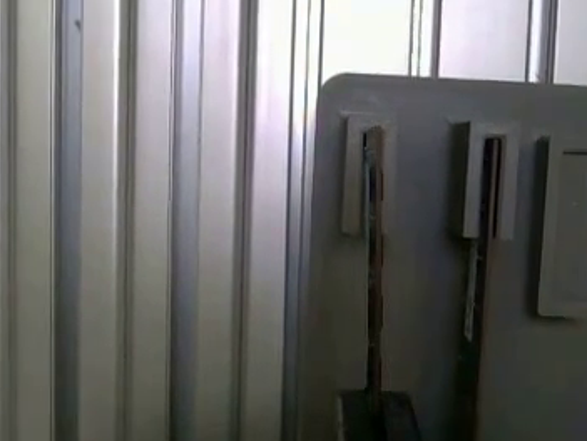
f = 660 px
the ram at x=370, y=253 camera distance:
20.8cm
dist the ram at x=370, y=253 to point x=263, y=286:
4.0cm
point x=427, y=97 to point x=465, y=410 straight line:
10.4cm
